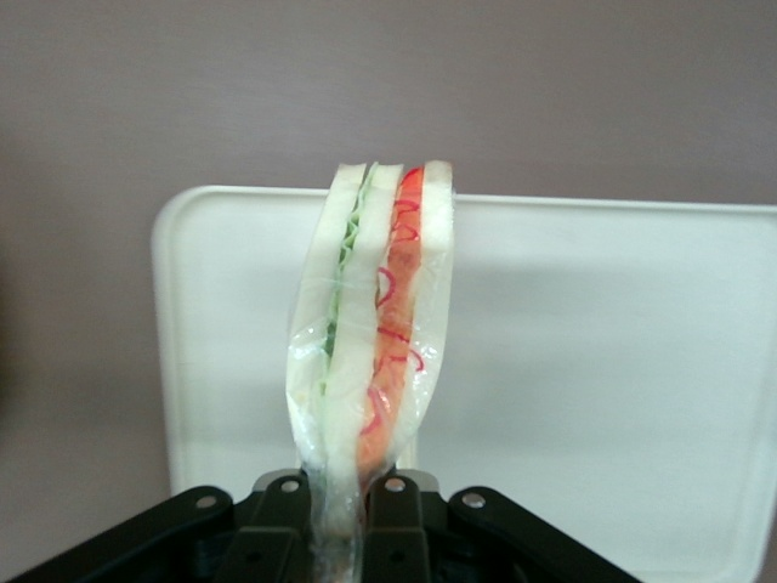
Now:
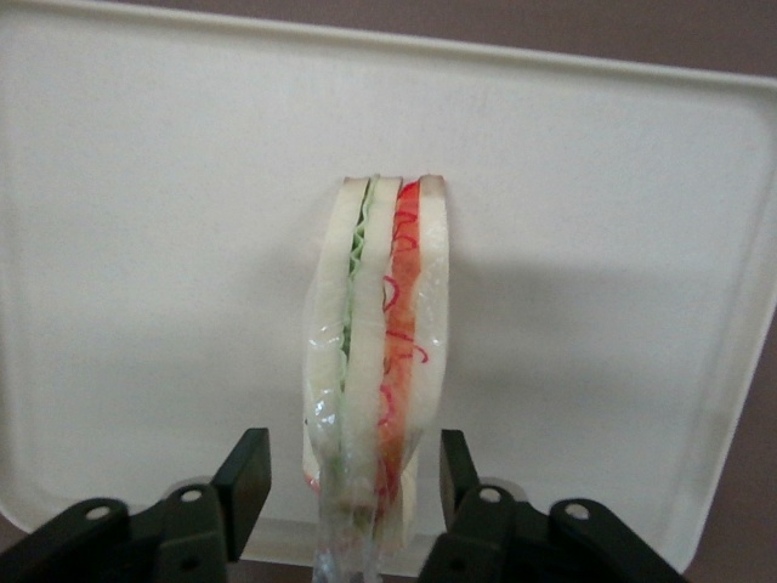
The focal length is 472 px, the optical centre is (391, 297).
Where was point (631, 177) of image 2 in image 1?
[686, 280]
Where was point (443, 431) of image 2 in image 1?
on the gripper
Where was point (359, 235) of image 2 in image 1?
moved
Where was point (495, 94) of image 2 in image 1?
[582, 228]
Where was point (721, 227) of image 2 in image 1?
[757, 311]
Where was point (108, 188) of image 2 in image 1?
[283, 318]
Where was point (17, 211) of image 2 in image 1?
[211, 340]
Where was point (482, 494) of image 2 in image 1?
on the gripper
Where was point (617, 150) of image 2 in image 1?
[674, 261]
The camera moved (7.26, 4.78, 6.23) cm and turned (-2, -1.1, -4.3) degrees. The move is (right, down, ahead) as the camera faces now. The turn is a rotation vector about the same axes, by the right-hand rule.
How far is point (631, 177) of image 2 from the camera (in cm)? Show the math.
In image 1: (686, 280)
Lens distortion: small
With the camera's turn undone = (686, 280) rotated by (2, 1.1, 4.3) degrees = (700, 286)
Parallax in y = 286 - 177 = 109 px
Pixels from centre = 286 - 297 = -11 px
Depth = (focal length * move down - pixels from centre * move ahead) / parallax = (472 * 4.78 - (-11) * 6.23) / 109 = (2256.16 - (-68.53)) / 109 = 2324.69 / 109 = 21.3 cm
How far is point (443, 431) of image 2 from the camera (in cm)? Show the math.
In image 1: it moves with the camera, so can't triangulate
Depth ≈ 15.2 cm
